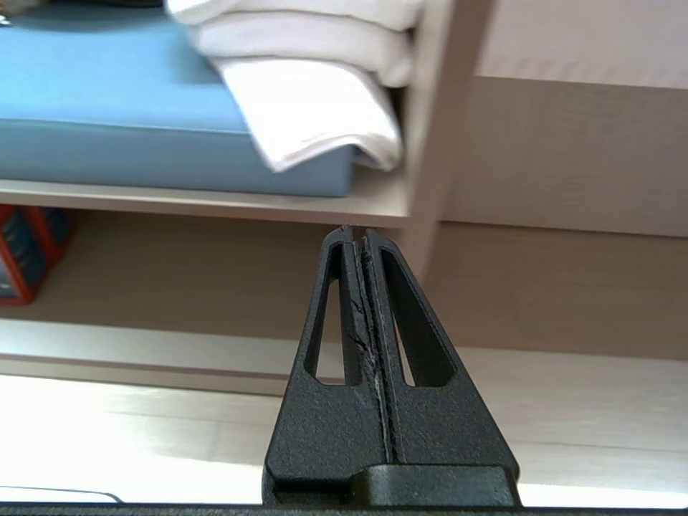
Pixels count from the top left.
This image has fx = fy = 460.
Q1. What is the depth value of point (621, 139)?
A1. About 103.8 cm from the camera.

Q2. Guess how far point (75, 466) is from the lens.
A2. Approximately 71.5 cm.

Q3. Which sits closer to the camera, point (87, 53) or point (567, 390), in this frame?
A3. Point (87, 53), I think.

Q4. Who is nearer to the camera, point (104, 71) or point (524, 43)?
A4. point (524, 43)

